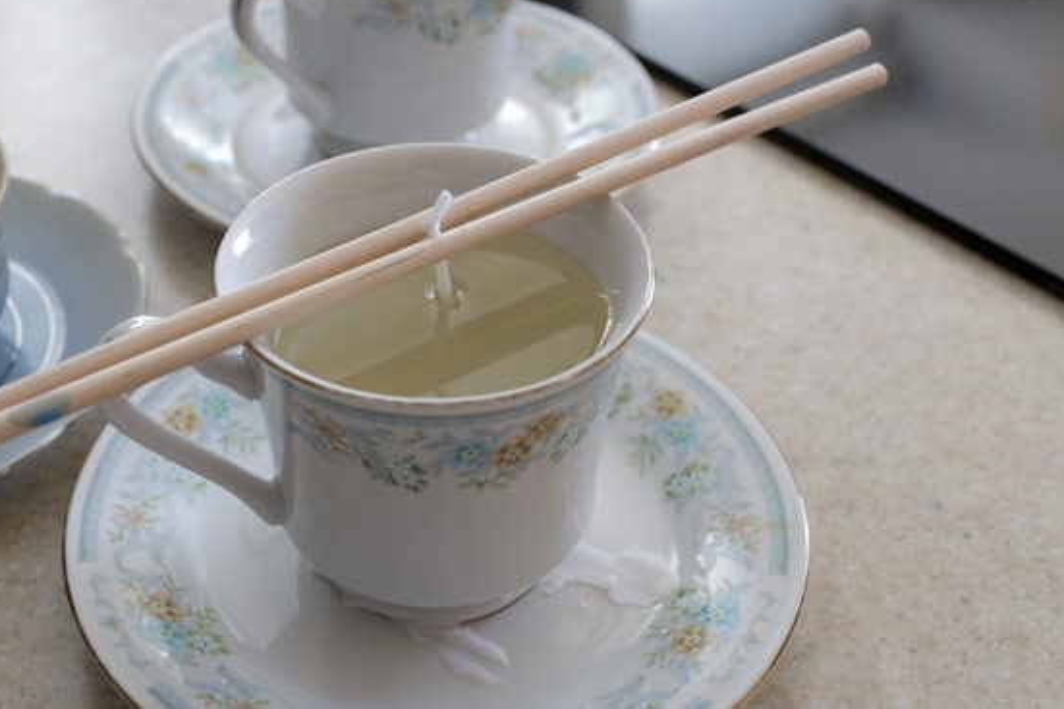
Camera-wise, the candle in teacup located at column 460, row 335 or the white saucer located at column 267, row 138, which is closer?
candle in teacup
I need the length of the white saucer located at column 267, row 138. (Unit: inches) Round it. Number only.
6
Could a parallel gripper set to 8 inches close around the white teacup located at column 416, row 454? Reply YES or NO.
YES
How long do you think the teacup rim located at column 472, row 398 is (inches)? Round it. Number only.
3
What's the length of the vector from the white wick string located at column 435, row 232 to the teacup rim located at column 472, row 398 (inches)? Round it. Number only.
2
